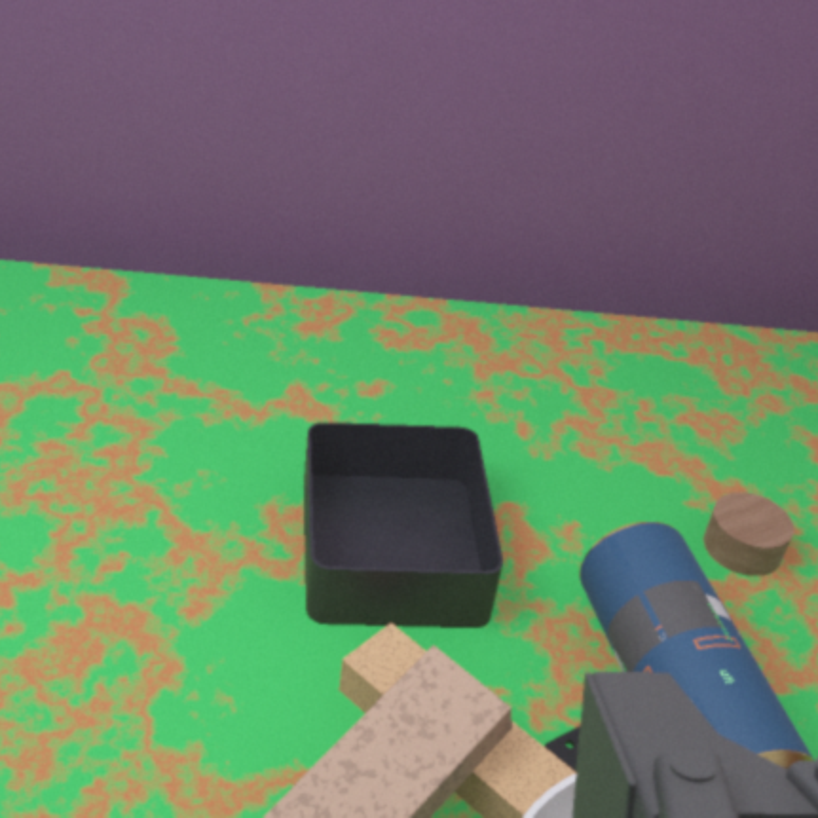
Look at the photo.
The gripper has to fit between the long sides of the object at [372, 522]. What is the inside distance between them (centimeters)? 8.6
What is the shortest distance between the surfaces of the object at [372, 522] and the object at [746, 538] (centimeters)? 11.9
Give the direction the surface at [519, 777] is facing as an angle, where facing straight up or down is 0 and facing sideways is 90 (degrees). 0
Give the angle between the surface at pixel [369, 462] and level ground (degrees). 90
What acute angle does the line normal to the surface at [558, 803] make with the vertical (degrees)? 83
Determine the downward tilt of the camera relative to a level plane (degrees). 39
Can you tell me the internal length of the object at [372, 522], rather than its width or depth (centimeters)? 10.1
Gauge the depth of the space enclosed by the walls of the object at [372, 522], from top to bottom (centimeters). 3.6
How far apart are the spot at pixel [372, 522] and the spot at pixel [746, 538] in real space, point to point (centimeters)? 18.7
